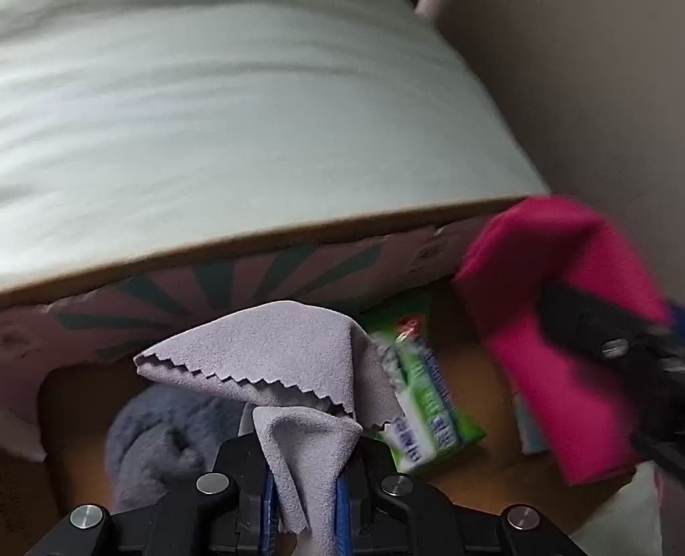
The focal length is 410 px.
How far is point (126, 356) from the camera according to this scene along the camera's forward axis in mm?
204

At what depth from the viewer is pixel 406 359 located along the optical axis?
211 mm

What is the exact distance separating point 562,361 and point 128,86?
0.360 m

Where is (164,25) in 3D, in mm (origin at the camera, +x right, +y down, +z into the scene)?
(-169, -256, 325)

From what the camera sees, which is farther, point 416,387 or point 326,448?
point 416,387

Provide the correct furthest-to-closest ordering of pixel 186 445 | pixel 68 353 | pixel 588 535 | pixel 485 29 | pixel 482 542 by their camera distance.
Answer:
1. pixel 485 29
2. pixel 588 535
3. pixel 68 353
4. pixel 186 445
5. pixel 482 542

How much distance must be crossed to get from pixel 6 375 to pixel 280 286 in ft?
0.509

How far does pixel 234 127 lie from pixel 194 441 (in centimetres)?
23.8

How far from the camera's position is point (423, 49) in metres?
0.389

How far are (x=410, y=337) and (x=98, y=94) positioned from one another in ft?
1.033

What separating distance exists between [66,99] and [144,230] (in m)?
0.166

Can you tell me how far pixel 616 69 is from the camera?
36.2cm

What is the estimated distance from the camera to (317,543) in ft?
0.271

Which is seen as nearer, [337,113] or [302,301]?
[302,301]

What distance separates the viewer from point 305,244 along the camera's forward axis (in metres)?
0.168

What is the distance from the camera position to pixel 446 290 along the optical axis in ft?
0.870

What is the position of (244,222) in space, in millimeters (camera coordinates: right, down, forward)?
(-65, -38, 269)

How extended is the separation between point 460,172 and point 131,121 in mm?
270

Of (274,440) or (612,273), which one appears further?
(612,273)

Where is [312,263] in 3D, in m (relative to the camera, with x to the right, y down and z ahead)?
(-0.013, -0.006, 0.182)

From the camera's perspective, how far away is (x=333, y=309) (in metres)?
0.228

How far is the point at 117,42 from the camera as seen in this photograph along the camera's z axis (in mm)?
306

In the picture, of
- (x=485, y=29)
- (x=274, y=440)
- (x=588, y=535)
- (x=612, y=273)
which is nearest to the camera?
(x=274, y=440)
